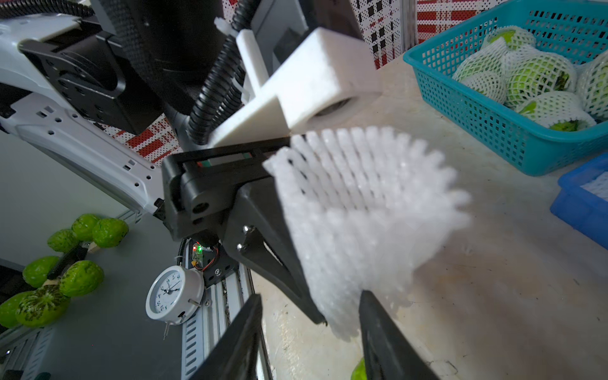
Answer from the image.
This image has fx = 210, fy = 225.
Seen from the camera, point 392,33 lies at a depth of 0.71m.
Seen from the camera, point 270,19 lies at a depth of 0.08m.
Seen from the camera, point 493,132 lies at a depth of 0.33m.
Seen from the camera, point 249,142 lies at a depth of 0.13m.
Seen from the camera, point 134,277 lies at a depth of 0.49m.
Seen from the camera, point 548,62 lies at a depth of 0.33m.
